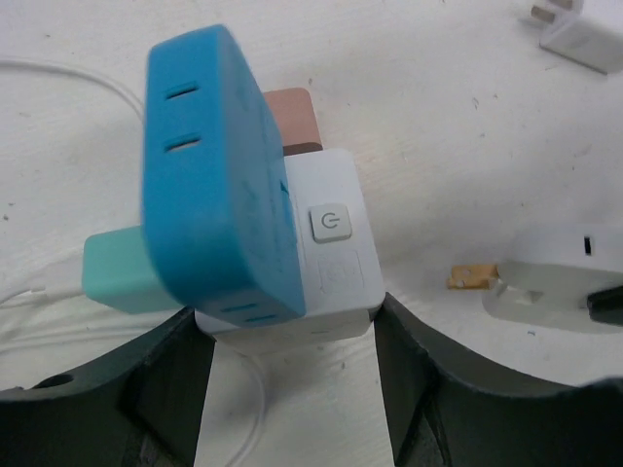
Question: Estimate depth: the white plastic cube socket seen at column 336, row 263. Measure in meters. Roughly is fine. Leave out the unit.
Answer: 0.12

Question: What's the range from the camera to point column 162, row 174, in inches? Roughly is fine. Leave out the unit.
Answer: 3

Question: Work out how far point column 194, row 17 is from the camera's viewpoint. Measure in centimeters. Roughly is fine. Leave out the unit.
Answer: 20

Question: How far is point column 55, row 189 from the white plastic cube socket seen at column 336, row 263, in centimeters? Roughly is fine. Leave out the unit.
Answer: 15

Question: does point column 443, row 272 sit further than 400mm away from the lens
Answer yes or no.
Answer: no

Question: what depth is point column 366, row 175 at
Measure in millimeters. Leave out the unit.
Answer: 209

